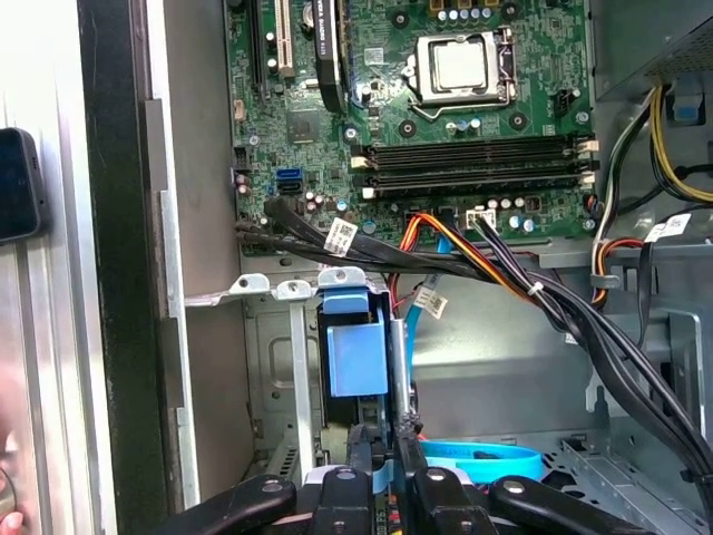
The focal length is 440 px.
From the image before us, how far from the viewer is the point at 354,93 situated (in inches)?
11.90

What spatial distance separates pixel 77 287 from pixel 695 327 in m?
0.392

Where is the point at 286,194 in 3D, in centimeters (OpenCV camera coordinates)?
(-4.8, -5.4, 30.3)

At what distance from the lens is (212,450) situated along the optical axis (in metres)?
0.227

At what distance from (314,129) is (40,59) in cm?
21.6

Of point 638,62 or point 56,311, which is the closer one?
point 638,62

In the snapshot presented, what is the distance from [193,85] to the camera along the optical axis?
237 mm

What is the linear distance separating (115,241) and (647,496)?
0.973 ft

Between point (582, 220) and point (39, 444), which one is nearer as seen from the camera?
point (582, 220)

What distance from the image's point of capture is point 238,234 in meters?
0.278

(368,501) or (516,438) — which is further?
(516,438)

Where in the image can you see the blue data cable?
(478,457)

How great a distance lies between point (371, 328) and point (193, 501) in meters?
0.088

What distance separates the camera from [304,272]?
31.9cm

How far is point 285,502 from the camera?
0.330 ft

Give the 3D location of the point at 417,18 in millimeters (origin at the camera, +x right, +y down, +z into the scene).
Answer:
(42, -175, 300)

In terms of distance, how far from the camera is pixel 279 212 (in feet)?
0.842

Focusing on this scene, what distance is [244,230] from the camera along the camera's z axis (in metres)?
0.280
